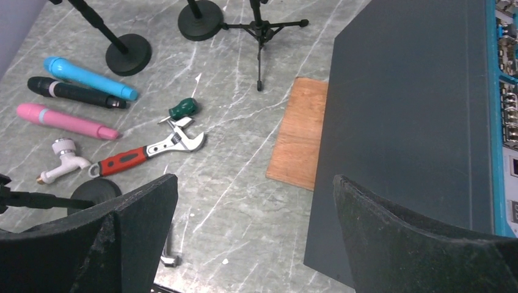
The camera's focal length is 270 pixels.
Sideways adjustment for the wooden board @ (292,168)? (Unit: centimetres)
5.8 centimetres to the right
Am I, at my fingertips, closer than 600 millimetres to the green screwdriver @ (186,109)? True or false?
true
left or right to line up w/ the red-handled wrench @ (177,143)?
left
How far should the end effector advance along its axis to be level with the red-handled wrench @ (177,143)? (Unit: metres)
0.269 metres
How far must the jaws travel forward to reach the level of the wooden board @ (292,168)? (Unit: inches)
8.2 inches
